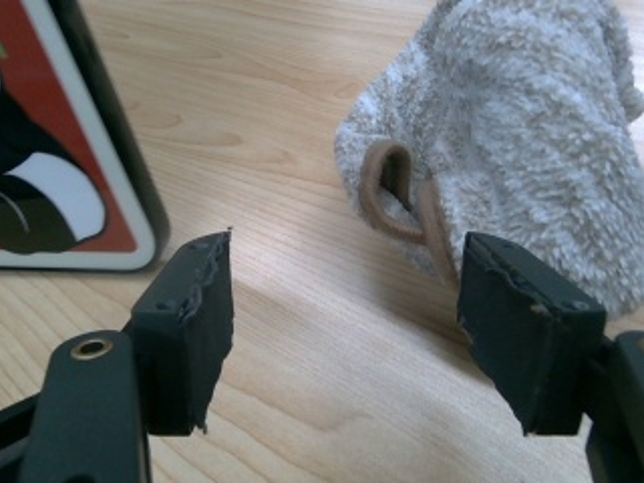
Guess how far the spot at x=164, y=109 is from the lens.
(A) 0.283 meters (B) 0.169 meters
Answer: (A) 0.283 meters
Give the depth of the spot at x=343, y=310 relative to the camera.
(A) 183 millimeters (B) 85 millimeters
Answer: (A) 183 millimeters
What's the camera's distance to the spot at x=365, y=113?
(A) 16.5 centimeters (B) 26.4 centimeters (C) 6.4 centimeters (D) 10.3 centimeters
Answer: (A) 16.5 centimeters
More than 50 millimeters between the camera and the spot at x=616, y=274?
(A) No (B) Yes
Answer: (B) Yes
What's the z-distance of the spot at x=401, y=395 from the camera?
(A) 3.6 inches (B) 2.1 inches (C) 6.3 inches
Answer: (C) 6.3 inches
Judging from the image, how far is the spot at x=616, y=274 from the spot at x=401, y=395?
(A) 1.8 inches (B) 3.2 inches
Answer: (B) 3.2 inches
